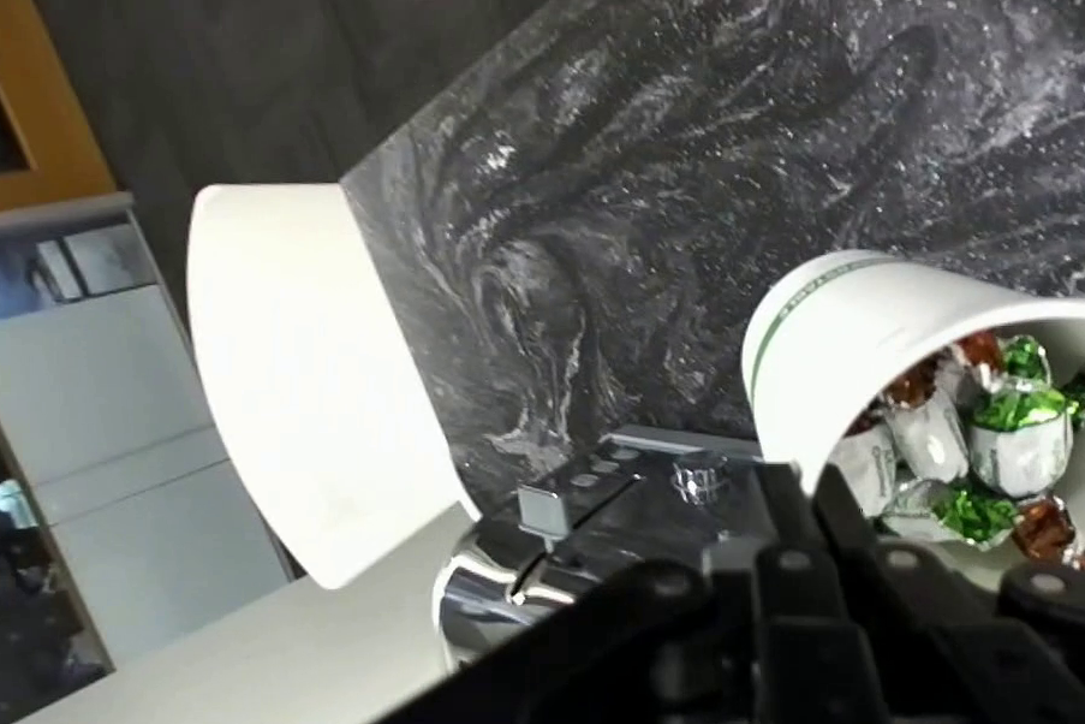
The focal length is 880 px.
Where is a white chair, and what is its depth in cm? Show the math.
Location: (309, 375)
Edges: (228, 185), (382, 556)
Size in pixels = √((382 - 228)² + (556 - 185)²) = 402 px
True size ≈ 42.4 cm
Distance from the camera = focal length × true size / size in pixels = 880 × 42.4 / 402 = 92.8 cm
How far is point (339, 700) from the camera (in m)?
1.33
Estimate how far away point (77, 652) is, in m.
3.26
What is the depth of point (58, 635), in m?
3.23
